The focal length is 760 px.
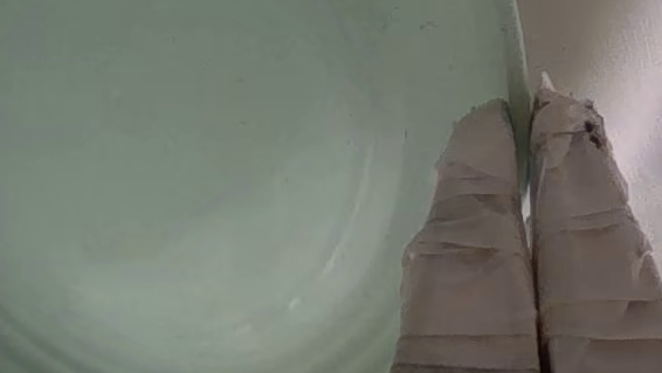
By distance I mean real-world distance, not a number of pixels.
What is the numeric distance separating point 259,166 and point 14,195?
0.07m

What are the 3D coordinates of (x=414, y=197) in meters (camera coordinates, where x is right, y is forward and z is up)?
(0.018, 0.161, -0.002)

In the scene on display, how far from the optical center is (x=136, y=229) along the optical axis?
205mm

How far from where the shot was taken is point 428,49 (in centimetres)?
14.9

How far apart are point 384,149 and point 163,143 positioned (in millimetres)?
60

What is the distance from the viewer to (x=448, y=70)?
14.6cm

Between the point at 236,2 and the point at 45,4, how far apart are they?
0.169ft

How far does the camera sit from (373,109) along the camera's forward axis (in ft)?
0.54

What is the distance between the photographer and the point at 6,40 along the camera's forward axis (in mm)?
201

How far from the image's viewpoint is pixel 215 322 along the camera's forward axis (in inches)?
7.88

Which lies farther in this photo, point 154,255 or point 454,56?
point 154,255

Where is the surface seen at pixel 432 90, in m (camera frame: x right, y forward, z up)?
(0.021, 0.152, 0.019)

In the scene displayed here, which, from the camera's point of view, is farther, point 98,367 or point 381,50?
point 98,367

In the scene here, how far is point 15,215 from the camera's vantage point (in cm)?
21.3

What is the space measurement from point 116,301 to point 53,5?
7.6 centimetres

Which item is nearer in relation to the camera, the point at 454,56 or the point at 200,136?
the point at 454,56

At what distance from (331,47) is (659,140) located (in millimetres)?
74

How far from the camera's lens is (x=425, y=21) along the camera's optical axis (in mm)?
147

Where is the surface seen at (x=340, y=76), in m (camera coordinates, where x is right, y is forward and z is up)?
(0.003, 0.168, 0.024)

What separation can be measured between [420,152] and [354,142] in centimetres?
1.9

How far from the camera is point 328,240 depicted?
18.1 cm
